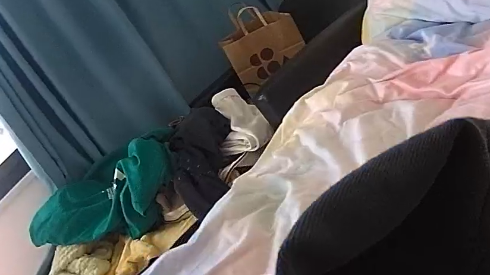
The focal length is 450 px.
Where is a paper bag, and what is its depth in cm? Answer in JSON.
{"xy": [261, 43], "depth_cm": 163.4}
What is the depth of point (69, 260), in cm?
135.4
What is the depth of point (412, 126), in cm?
57.2
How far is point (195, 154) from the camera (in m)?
1.320
